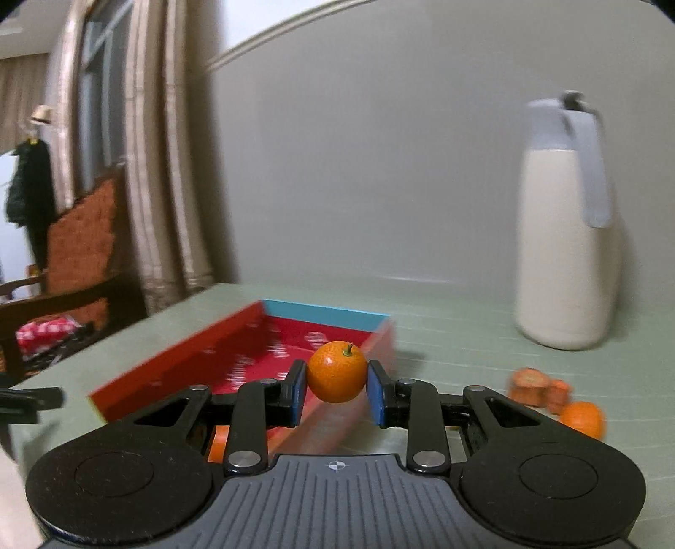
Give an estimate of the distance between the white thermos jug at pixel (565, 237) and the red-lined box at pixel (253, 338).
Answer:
0.355 m
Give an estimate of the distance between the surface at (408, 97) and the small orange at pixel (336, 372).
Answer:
0.464 m
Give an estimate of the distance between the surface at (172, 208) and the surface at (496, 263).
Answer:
0.665 m
